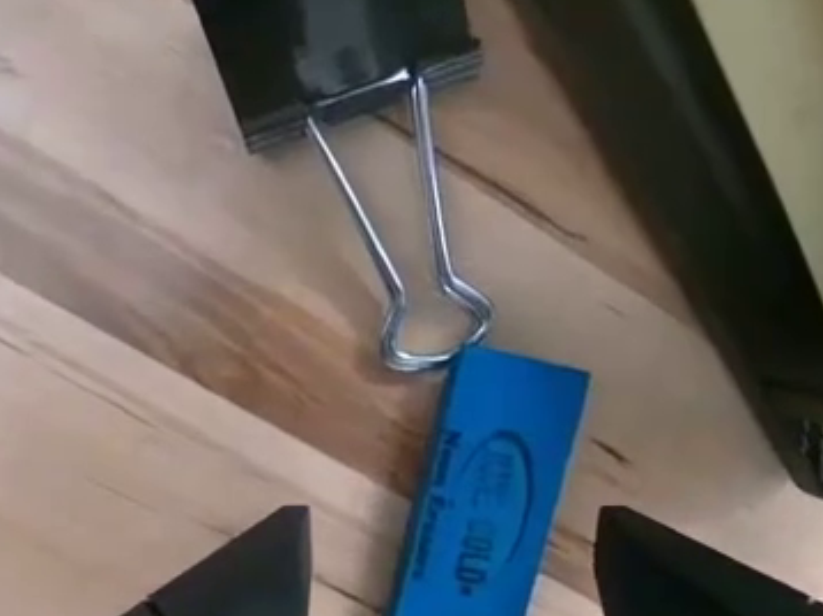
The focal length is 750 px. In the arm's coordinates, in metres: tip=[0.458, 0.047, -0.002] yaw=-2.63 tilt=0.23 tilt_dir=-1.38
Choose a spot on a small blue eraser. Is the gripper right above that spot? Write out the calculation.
Small blue eraser: at (479, 509)
Going straight down, the gripper lands at: (469, 533)
Offset right in the image ≈ 0.000 m
Offset up in the image ≈ 0.004 m
Image right, in the arm's axes = (cos(yaw), sin(yaw)) = (cos(-2.63), sin(-2.63)) = (-0.872, -0.490)
Image up, in the arm's axes = (-sin(yaw), cos(yaw)) = (0.490, -0.872)
Move = offset right * image right + offset up * image up = 0.000 * (-0.872, -0.490) + 0.004 * (0.490, -0.872) = (0.002, -0.003) m
Goal = tip + move = (0.458, 0.047) + (0.002, -0.003) = (0.460, 0.044) m
Distance to move = sqrt(0.002^2 + (-0.003)^2) = 0.004 m
Lined up (within 0.02 m)? 0.004 < 0.02, so yes
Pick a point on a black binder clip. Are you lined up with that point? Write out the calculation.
Black binder clip: at (336, 49)
Going straight down, the gripper lands at: (469, 533)
Offset right in the image ≈ -0.019 m
Offset up in the image ≈ 0.064 m
Image right, in the arm's axes = (cos(yaw), sin(yaw)) = (cos(-2.63), sin(-2.63)) = (-0.872, -0.490)
Image up, in the arm's axes = (-sin(yaw), cos(yaw)) = (0.490, -0.872)
Move = offset right * image right + offset up * image up = -0.019 * (-0.872, -0.490) + 0.064 * (0.490, -0.872) = (0.048, -0.046) m
Goal = tip + move = (0.458, 0.047) + (0.048, -0.046) = (0.506, 0.001) m
Distance to move = sqrt(0.048^2 + (-0.046)^2) = 0.066 m
Lined up (within 0.02 m)? 0.066 >= 0.02, so no
